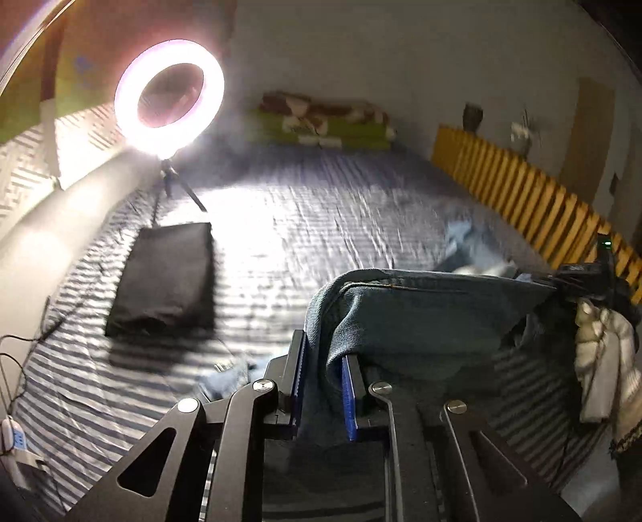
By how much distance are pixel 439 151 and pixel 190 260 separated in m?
1.627

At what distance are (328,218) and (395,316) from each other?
1.761 feet

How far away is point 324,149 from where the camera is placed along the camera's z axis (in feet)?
4.078

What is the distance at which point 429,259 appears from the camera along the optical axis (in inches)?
21.21

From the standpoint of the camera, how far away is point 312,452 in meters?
0.233

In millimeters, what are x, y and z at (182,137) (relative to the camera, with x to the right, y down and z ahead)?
(-370, -354, 506)

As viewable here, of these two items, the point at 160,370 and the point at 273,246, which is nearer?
the point at 160,370

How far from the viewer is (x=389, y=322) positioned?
0.387 feet

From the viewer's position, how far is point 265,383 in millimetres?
78

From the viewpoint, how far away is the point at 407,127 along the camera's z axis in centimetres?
153.9

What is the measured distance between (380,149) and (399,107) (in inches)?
20.74

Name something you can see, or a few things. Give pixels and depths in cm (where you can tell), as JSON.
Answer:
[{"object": "pale grey wall", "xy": [381, 52]}, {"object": "yellow slatted rail", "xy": [522, 193], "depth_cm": 74.5}, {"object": "striped bed sheet", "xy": [305, 225], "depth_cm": 59.5}, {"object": "lit ring light", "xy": [169, 94]}]

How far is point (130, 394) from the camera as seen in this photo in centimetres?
24.0

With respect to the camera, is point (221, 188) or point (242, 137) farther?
point (242, 137)

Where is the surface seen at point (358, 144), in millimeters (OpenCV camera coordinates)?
(205, -722, 1263)

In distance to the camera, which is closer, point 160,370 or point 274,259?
point 160,370

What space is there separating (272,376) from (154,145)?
0.658 meters

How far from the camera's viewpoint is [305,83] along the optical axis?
1.323 metres
